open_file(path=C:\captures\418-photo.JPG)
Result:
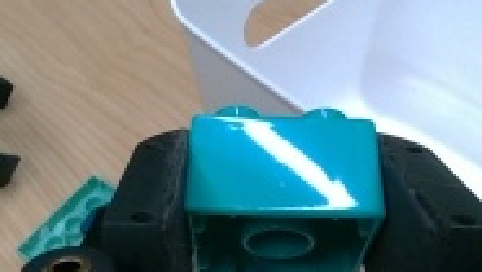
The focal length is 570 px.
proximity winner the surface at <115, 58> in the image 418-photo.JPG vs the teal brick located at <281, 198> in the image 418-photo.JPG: teal brick located at <281, 198> in the image 418-photo.JPG
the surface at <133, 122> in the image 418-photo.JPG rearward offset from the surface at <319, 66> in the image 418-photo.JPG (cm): 5.9
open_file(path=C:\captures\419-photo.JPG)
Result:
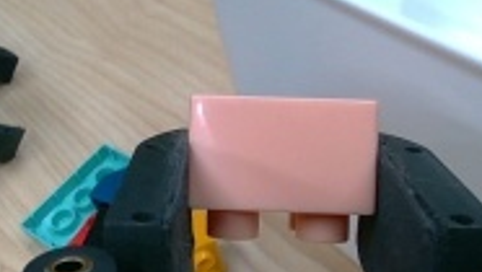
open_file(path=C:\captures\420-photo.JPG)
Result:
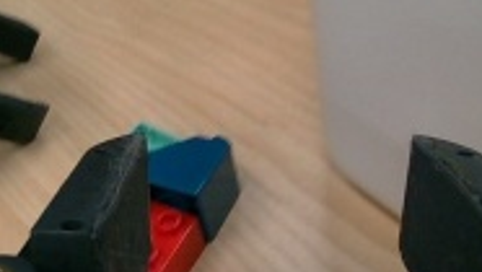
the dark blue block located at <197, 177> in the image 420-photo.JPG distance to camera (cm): 21.7
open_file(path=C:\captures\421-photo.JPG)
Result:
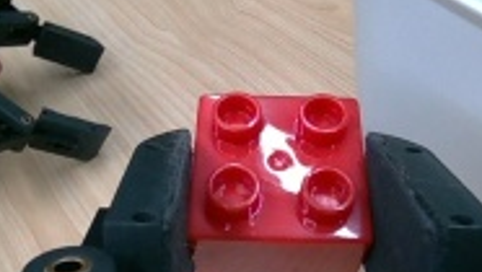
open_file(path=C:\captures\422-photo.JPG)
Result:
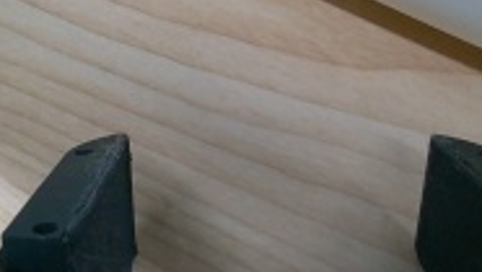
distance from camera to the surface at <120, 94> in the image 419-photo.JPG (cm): 36.1
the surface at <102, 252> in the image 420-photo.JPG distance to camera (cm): 7.4
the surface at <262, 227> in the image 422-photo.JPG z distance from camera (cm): 10.9
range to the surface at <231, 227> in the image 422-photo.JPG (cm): 10.9
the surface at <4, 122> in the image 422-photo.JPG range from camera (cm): 12.0
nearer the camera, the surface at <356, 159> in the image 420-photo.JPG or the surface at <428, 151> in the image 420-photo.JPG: surface at <428, 151> in the image 420-photo.JPG
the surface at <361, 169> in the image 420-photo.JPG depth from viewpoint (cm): 21.9
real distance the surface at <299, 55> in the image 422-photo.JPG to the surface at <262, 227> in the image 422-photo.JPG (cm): 4.3
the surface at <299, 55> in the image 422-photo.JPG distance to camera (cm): 13.1
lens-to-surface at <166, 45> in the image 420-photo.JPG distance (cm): 34.0
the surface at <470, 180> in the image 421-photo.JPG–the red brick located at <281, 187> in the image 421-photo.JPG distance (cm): 8.5
